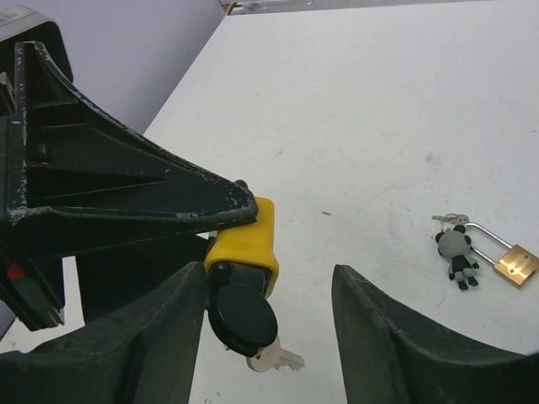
Does the brass padlock near (518,263) lie closer than 50 cm to the tips of the claw? Write 1 for yes and 0 for no.
1
Give me the depth of the panda charm near (455,250). (in centimetres)
~36.4 cm.
am i left of the panda charm near (455,250)
Write 1 for yes and 0 for no.
1
